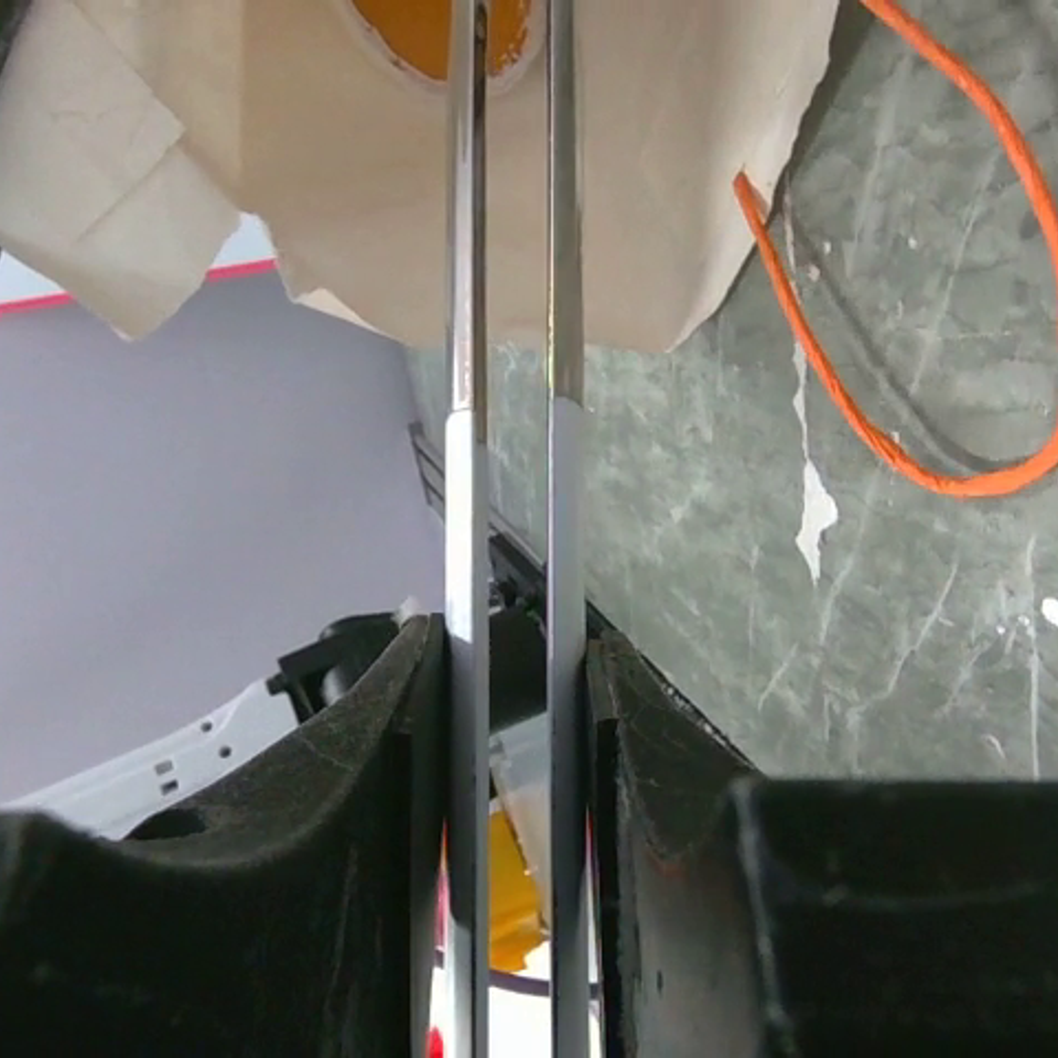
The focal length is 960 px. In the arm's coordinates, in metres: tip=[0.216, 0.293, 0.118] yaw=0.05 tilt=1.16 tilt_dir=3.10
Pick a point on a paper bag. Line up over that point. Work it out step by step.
Paper bag: pixel (188, 111)
Where the gripper would land: (1054, 461)
Gap right in the picture: about -0.159 m
Gap up in the picture: about 0.028 m
Picture right, in the arm's axes = (cos(yaw), sin(yaw)) = (cos(0.05), sin(0.05)) = (0.999, 0.050)
Picture up, in the arm's axes = (-sin(yaw), cos(yaw)) = (-0.050, 0.999)
Move = gap right * picture right + gap up * picture up = -0.159 * (0.999, 0.050) + 0.028 * (-0.050, 0.999) = (-0.160, 0.020) m
Goal = tip + move = (0.216, 0.293) + (-0.160, 0.020) = (0.056, 0.313) m
Distance to move = sqrt((-0.160)^2 + 0.020^2) = 0.161 m
Lined up before the move (within 0.02 m)? 0.161 >= 0.02, so no
